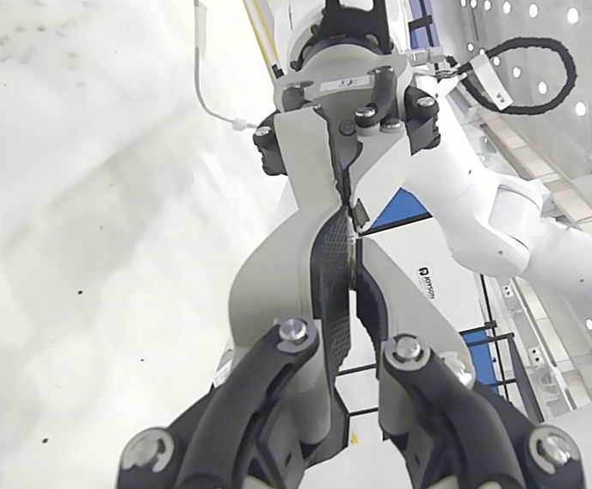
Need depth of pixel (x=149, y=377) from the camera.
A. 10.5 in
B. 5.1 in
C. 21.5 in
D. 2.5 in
A
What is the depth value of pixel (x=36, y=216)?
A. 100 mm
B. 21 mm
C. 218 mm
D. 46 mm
C
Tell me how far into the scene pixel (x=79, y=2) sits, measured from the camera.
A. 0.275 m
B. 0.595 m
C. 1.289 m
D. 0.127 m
A
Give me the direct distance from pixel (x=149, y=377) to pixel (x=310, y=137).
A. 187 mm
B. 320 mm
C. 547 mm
A
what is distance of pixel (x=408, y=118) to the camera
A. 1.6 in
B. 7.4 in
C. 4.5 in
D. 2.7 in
B
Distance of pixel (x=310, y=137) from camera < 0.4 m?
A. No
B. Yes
B
